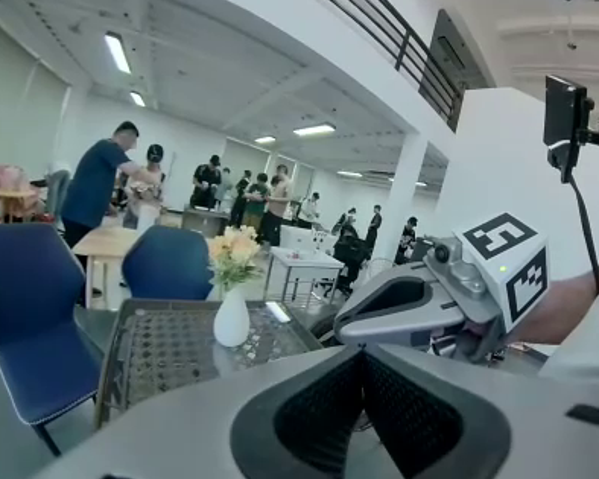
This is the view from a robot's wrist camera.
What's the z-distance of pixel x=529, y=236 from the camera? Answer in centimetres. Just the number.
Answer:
12.4
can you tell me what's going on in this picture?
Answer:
a gripper is held near a table with a white vase of flowers, while a group of people stand around tables in a bright white room with blue chairs.
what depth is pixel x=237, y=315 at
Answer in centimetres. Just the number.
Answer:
66.2
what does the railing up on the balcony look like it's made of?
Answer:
dark metal
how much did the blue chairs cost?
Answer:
i can't tell their price from a photo.
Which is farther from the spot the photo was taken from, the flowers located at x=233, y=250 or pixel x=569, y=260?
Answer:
pixel x=569, y=260
